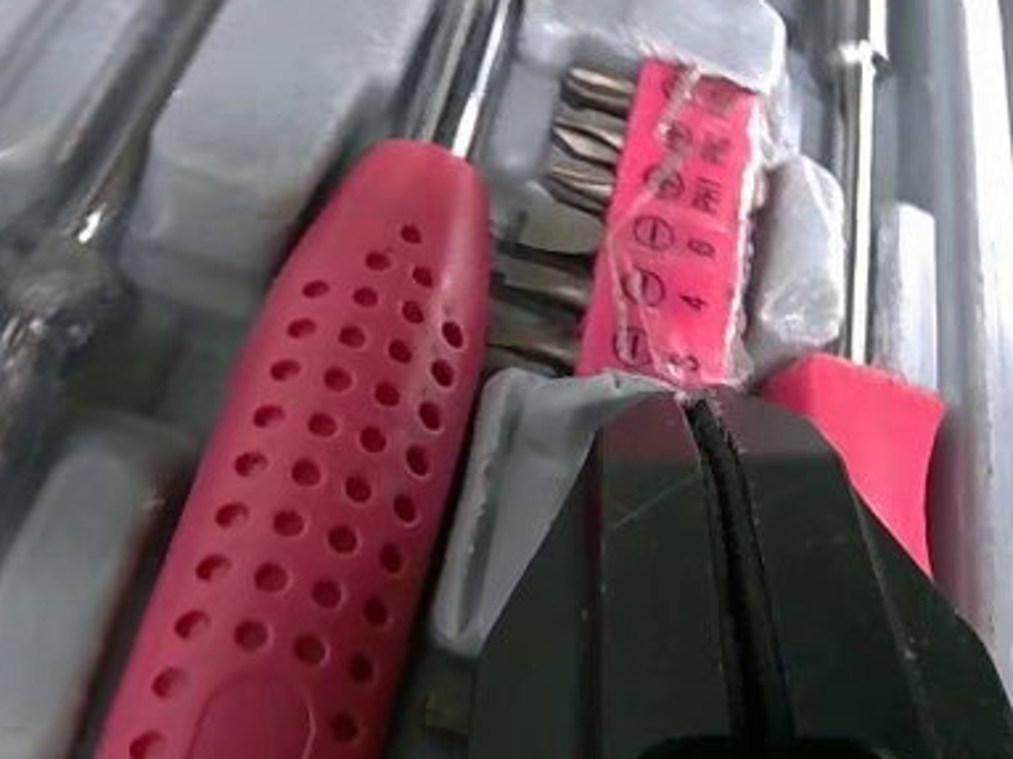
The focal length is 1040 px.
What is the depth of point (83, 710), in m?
0.081
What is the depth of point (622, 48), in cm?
13.0
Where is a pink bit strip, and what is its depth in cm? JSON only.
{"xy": [675, 228], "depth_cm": 12.0}
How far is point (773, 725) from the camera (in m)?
0.057
